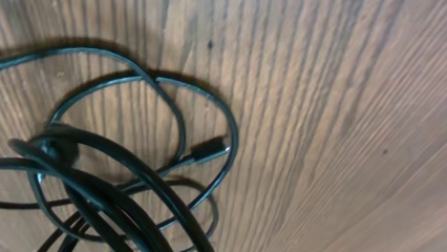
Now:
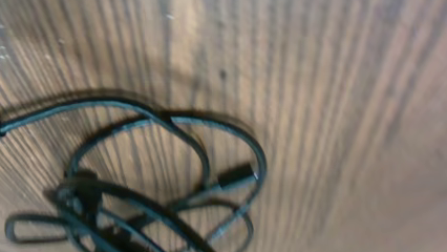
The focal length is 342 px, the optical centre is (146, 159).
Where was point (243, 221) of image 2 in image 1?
[211, 205]
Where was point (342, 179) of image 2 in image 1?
[303, 170]
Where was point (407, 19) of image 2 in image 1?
[367, 12]
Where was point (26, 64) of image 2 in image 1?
[33, 9]
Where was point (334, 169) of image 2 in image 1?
[297, 158]
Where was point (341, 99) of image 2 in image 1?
[309, 84]
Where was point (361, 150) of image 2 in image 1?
[322, 141]
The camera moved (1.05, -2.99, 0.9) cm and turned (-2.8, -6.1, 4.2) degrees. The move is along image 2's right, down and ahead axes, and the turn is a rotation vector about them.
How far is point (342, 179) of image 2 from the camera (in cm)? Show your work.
Match in image 1: (303, 170)
Lens distortion: small
Corrected for the turn = (303, 170) rotated by (2.8, 6.1, -4.2) degrees = (349, 140)
Parallax in y = 140 − 179 = -39 px
Pixels from centre = 140 − 159 = -19 px
Depth = (focal length × move down − pixels from centre × move ahead) ÷ parallax = (342 × (-2.99) − (-19) × 0.9) ÷ (-39) = (-1022.58 − (-17.1)) ÷ (-39) = -1005.48 ÷ (-39) = 25.8 cm
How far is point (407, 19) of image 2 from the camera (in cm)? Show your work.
Match in image 1: (367, 12)
Lens distortion: too large to triangulate
Depth ≈ 14.0 cm
